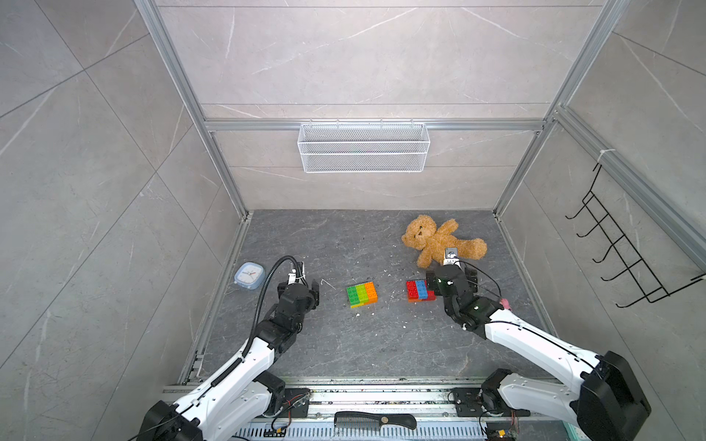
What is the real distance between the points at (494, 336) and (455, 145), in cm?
71.4
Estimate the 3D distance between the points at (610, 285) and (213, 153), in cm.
132.9
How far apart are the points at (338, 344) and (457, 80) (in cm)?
91.4
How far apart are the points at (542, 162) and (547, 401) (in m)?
0.822
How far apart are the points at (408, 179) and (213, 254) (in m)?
0.839
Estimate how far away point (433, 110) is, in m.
0.911
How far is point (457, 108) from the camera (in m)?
0.907
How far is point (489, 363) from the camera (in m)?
0.823
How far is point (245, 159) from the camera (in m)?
1.056
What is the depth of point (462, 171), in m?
1.107
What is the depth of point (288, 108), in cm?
90.7
